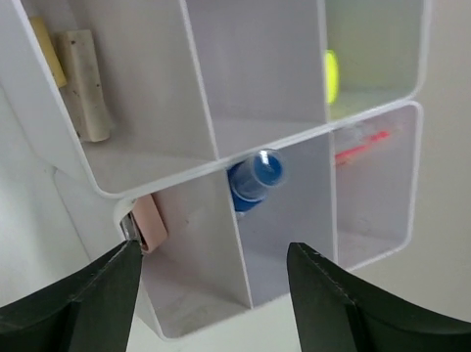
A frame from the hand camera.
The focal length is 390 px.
To reach the blue-capped bottle at (x=256, y=178) starting at the pink eraser at (x=150, y=223), which would be the wrong way to move in the image, left or right?
Answer: Left.
If something is placed just right of the pink eraser at (x=150, y=223) in the picture, is it on the side of the pink eraser at (x=150, y=223) that faces the blue-capped bottle at (x=256, y=178)?
Answer: Yes.
